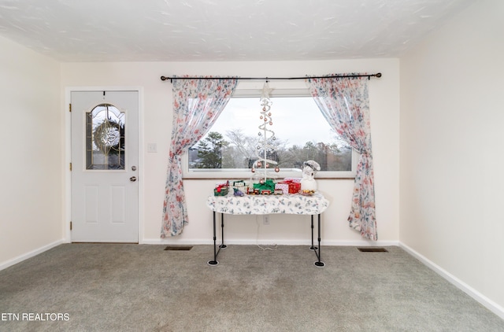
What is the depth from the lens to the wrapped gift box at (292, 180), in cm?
277.3
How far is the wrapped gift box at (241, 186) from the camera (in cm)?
268.9
